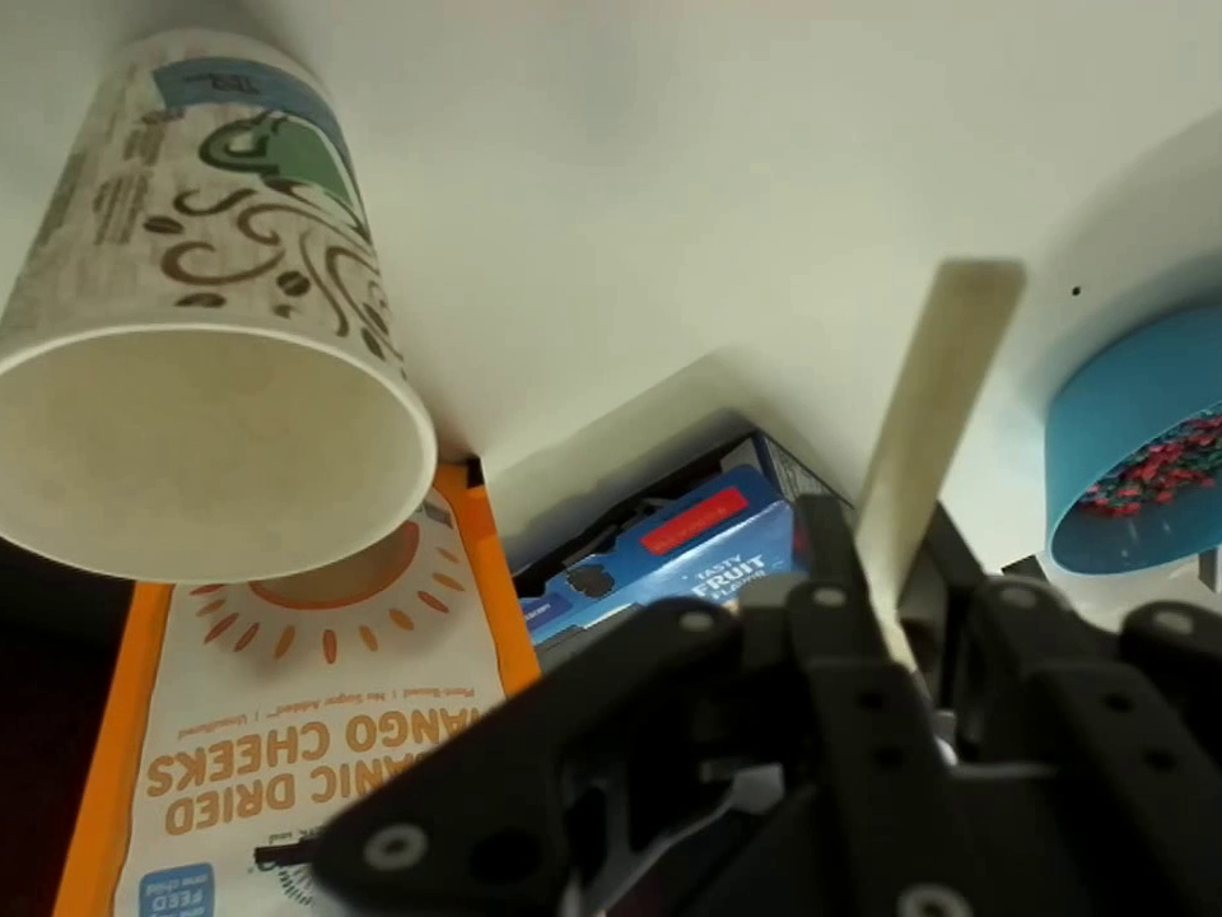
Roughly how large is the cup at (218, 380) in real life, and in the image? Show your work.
Physical size: about 11.8 cm
Edges: (124, 576), (340, 131)
Apparent size = sqrt((340 - 124)^2 + (576 - 131)^2) = 495 px
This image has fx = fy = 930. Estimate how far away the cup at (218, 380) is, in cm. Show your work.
Depth = focal length * physical size / apparent size = 930 * 11.8 / 495 = 22.2 cm
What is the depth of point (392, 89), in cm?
24.9
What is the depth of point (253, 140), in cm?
20.4
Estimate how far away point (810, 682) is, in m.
0.101
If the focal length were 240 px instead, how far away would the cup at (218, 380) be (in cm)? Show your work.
Depth = focal length * physical size / apparent size = 240 * 11.8 / 495 = 5.7 cm
